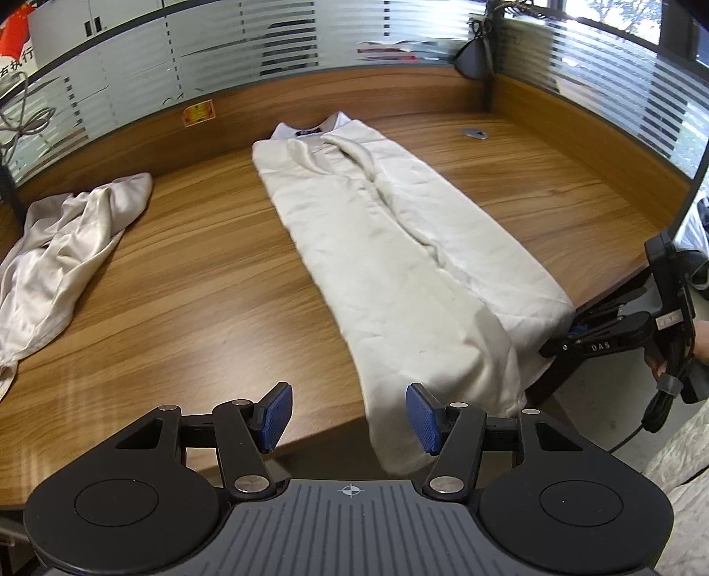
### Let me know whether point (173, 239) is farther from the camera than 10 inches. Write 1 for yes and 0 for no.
1

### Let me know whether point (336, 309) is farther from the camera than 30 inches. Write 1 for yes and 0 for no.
0

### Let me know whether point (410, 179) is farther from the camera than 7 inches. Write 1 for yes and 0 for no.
1

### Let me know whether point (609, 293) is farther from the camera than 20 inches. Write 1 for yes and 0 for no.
0

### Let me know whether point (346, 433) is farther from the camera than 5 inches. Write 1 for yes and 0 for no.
1

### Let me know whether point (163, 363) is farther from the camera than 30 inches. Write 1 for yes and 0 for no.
0

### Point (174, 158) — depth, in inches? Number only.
22.1

